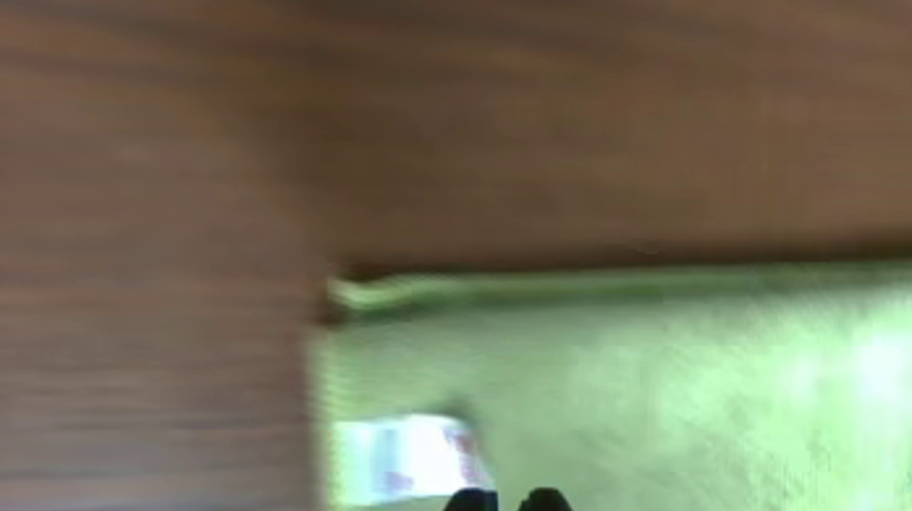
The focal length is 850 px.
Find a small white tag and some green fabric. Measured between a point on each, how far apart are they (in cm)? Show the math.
Small white tag: at (410, 454), depth ≈ 23.0 cm
Green fabric: at (871, 452), depth ≈ 26.8 cm
Difference in the image plane ≈ 14.2 cm
Depth difference = 26.8 - 23.0 = 3.8 cm
Distance = √(difference in the image plane² + depth difference²) = √(14.2² + 3.8²) = 14.7 cm
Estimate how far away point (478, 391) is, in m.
0.236
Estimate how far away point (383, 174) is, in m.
0.232
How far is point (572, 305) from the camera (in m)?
0.245
